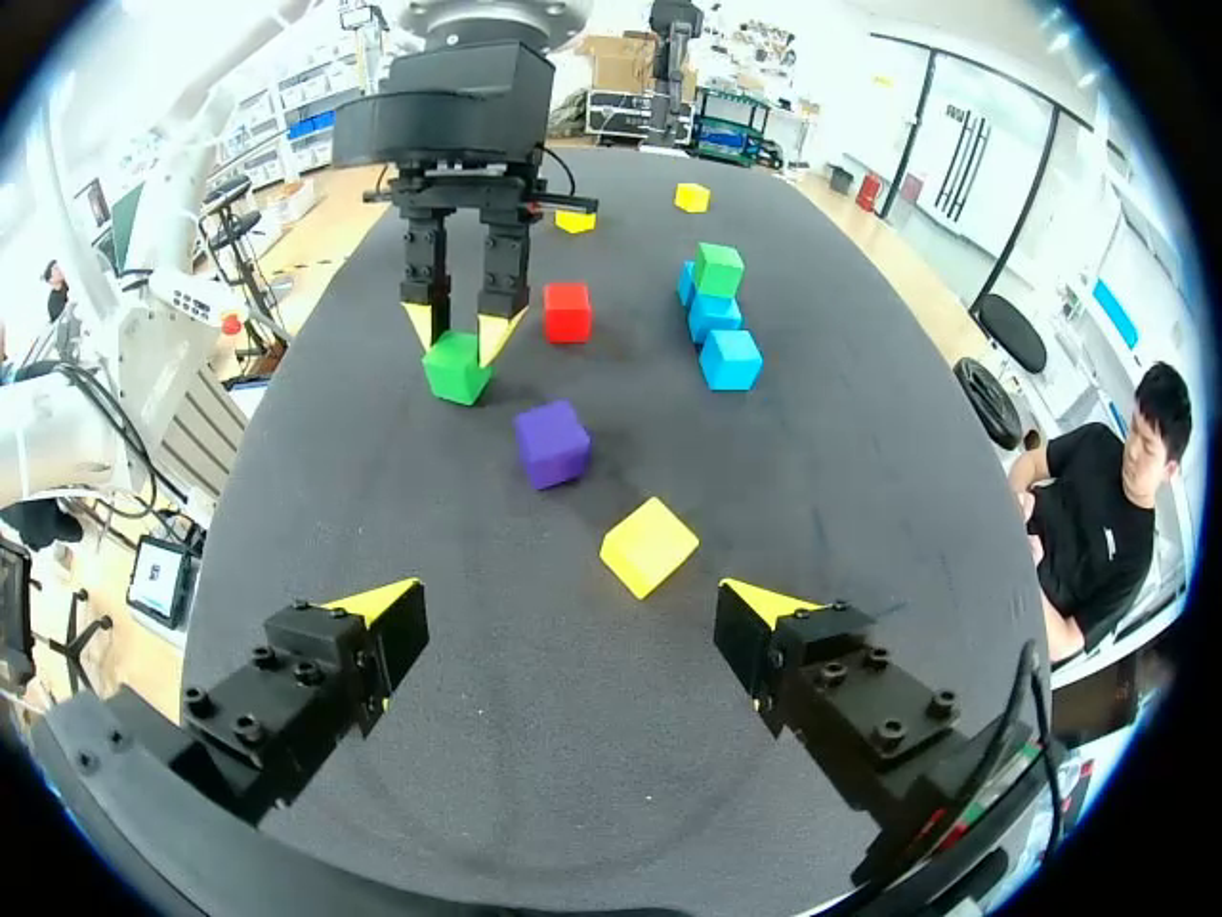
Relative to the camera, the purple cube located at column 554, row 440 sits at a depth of 192 mm.
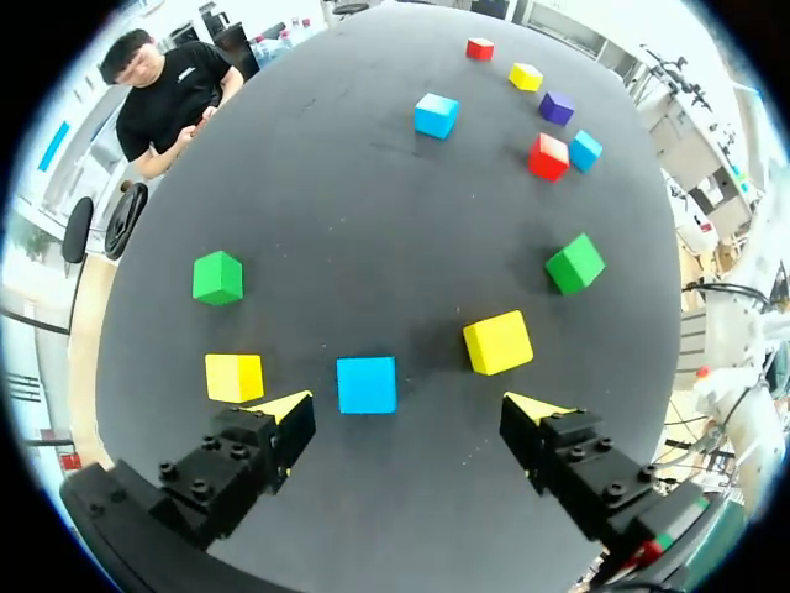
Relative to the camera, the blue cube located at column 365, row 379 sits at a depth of 134 mm.
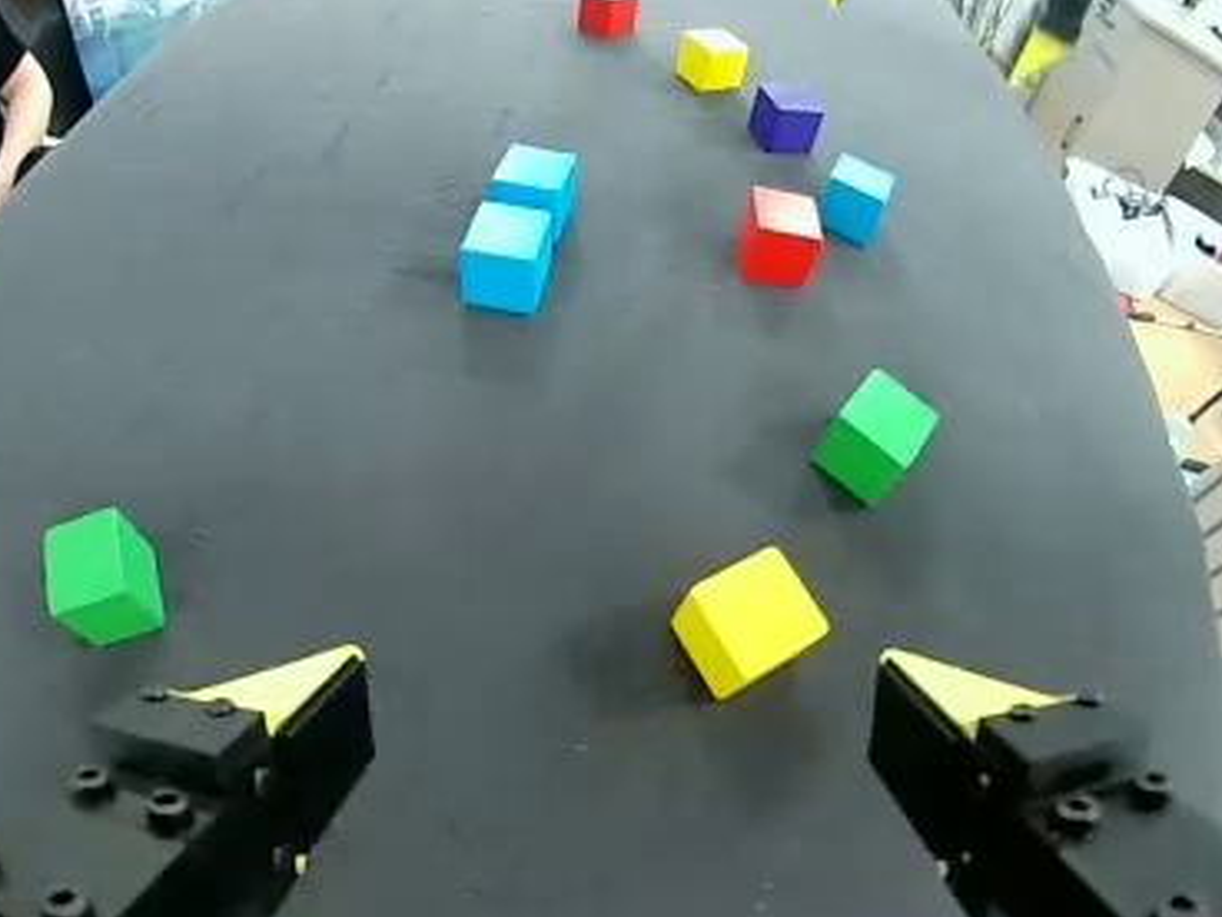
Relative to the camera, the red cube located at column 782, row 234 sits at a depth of 283 mm.
